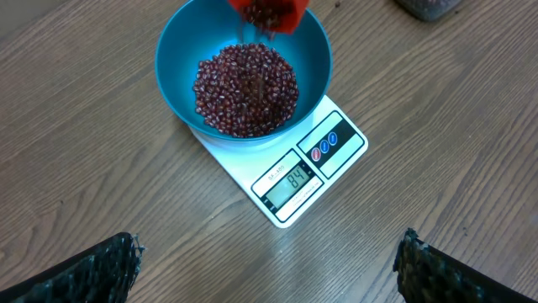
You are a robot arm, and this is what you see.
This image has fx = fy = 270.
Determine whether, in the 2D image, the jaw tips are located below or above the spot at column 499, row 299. Above.
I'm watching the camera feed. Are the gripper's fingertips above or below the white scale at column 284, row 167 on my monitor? Below.
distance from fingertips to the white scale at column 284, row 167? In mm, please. 218 mm.
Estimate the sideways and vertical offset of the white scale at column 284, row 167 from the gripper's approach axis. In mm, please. Right: 16 mm, down: 81 mm.
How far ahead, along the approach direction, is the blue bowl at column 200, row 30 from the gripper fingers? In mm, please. 254 mm.
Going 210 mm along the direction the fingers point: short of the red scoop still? No.
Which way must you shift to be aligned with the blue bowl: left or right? Left.
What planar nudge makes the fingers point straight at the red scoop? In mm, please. Right: 14 mm, up: 71 mm.
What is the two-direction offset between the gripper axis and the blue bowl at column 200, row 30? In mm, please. Left: 76 mm, up: 60 mm.
